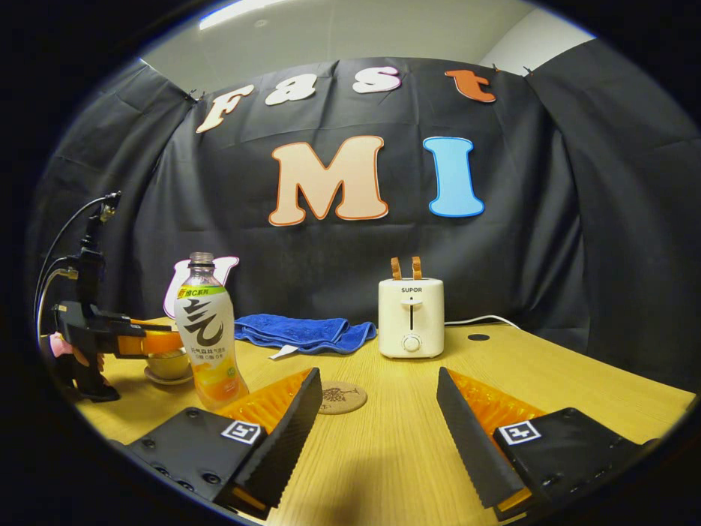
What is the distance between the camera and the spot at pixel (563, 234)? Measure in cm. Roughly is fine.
56 centimetres
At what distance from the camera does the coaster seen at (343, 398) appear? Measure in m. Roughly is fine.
0.30 metres
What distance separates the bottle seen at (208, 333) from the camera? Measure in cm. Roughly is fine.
21 centimetres
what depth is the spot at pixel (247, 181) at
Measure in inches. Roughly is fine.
32 inches
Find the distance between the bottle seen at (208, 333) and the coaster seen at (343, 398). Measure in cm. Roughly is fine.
21 centimetres
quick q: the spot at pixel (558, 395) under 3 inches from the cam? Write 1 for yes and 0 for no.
0
